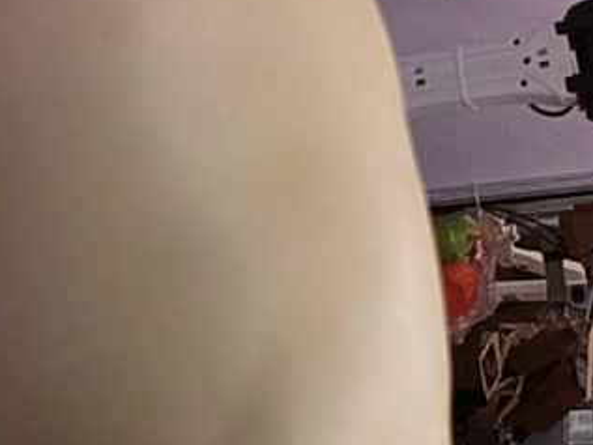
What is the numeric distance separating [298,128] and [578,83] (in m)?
0.47

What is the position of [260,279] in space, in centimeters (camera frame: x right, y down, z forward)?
(-0.3, 0.6, 6.3)

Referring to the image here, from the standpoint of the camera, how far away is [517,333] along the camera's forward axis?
12.998 ft

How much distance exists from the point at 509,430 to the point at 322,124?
210.88 inches

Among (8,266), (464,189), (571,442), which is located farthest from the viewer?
(571,442)

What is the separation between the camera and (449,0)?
723 mm

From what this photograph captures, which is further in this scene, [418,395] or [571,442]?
[571,442]

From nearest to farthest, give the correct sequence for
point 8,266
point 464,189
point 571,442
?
1. point 8,266
2. point 464,189
3. point 571,442

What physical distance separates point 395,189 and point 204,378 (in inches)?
1.15

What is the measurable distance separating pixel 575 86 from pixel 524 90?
0.04 metres

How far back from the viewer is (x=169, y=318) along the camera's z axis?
0.06 metres

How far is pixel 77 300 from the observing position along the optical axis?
0.06 m

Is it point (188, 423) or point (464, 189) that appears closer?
point (188, 423)

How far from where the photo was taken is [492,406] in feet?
15.40

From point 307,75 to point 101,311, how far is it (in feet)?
0.10

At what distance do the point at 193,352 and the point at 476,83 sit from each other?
488mm

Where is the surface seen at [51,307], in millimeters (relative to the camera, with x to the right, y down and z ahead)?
(-24, 8, 58)

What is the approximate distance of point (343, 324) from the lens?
0.215 ft

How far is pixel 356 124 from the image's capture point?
0.07 meters

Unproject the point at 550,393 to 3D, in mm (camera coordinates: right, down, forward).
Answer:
(2024, 1281, 4629)

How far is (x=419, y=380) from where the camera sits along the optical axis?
0.234 ft

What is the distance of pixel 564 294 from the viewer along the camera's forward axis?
921 mm

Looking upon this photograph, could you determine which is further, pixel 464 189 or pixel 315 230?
pixel 464 189
